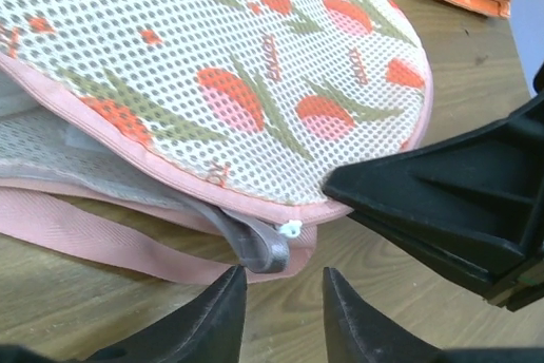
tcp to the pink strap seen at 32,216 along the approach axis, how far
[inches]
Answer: about 0.8 inches
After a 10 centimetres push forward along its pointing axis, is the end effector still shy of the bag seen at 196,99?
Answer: nope
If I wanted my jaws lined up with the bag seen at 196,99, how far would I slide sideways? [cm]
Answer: 3.0 centimetres left
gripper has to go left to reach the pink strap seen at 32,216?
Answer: yep
